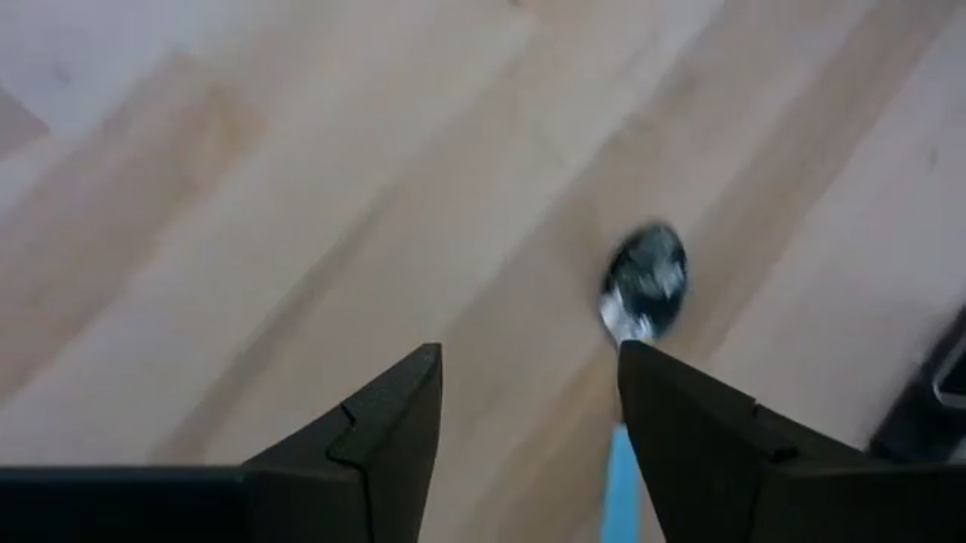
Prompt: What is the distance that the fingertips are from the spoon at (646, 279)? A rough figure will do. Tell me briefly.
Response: Around 71mm to the spoon at (646, 279).

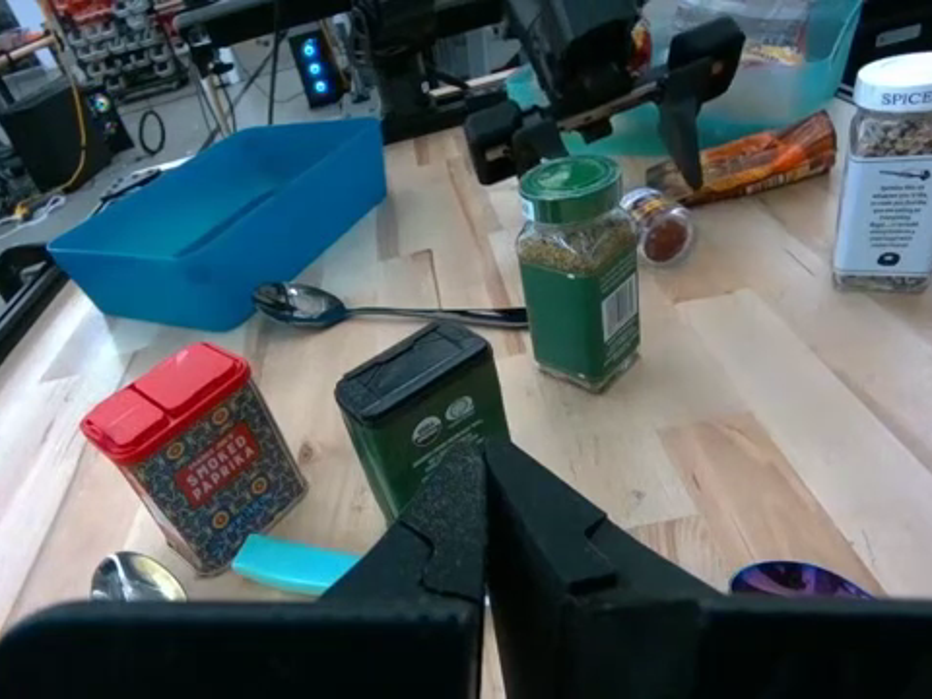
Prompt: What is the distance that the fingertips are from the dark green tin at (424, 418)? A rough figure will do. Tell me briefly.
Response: Around 121mm to the dark green tin at (424, 418).

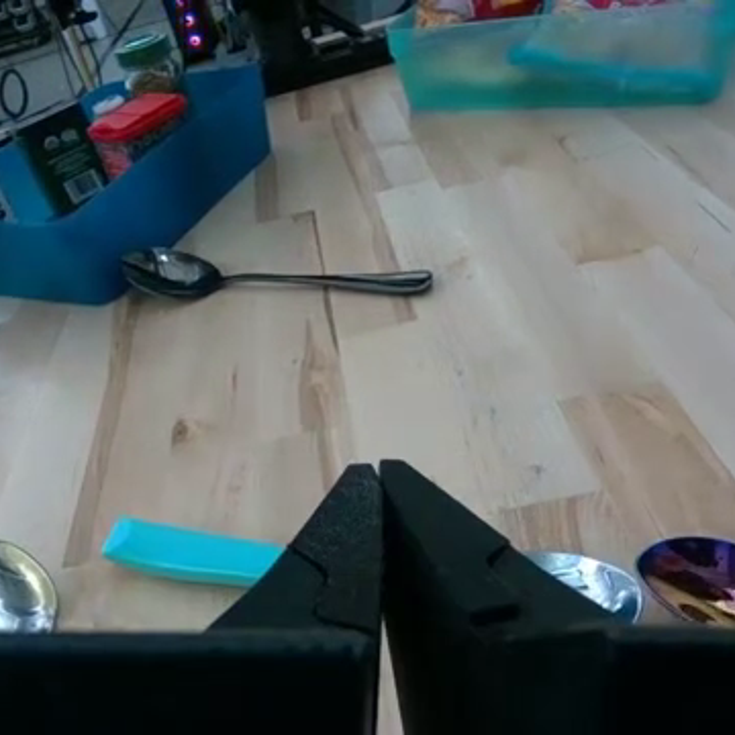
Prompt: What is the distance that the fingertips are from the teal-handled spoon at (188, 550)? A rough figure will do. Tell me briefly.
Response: Around 161mm to the teal-handled spoon at (188, 550).

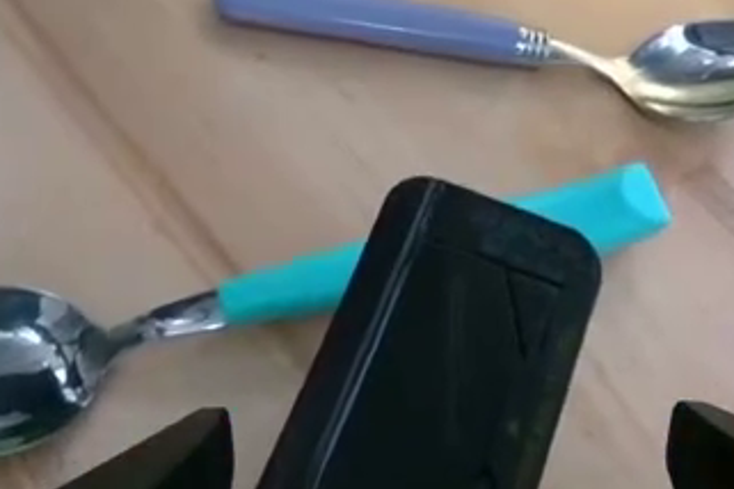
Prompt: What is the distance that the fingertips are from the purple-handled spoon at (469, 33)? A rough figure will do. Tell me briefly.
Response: Around 138mm to the purple-handled spoon at (469, 33).

